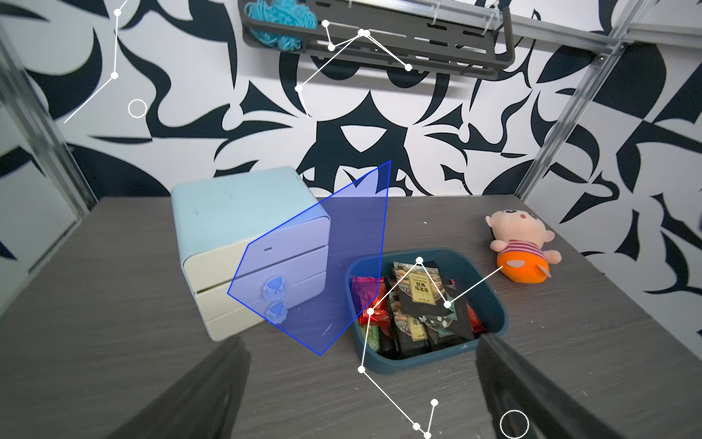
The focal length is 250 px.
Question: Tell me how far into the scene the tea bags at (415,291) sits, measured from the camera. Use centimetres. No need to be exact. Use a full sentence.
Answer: The z-distance from the camera to the tea bags at (415,291) is 38 cm.

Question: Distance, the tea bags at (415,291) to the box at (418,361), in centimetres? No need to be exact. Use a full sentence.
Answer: Going straight from the tea bags at (415,291) to the box at (418,361) covers 9 cm.

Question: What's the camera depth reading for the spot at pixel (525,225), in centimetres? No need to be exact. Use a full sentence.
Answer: The distance between the camera and the spot at pixel (525,225) comes out to 54 cm.

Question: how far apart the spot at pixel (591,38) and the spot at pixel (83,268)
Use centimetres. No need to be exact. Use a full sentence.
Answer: The 3D distance between the spot at pixel (591,38) and the spot at pixel (83,268) comes to 115 cm.

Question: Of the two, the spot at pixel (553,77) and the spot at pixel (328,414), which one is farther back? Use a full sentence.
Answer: Of the pair the spot at pixel (553,77) and the spot at pixel (328,414), the one farther out is the spot at pixel (553,77).

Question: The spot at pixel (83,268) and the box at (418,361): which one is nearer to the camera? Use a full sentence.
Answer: In the depth comparison of the spot at pixel (83,268) and the box at (418,361), the closer one is the box at (418,361).

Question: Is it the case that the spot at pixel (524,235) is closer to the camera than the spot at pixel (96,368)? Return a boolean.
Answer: False

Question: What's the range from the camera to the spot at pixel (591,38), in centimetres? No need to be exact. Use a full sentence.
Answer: The distance from the camera to the spot at pixel (591,38) is 60 cm.

